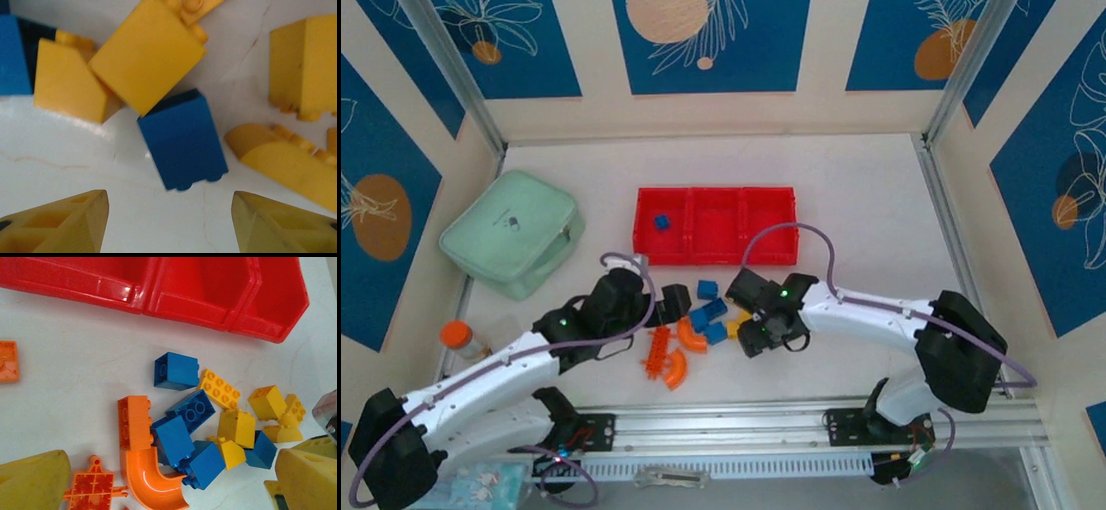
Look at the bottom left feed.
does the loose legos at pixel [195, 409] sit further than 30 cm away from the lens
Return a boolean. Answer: false
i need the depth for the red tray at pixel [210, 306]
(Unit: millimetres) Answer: 239 mm
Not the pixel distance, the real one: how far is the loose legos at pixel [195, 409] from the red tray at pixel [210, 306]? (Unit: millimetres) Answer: 120 mm
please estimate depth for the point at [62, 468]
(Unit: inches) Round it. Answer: 4 in
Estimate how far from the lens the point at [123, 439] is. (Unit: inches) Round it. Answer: 8 in
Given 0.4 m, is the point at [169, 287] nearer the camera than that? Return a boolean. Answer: true
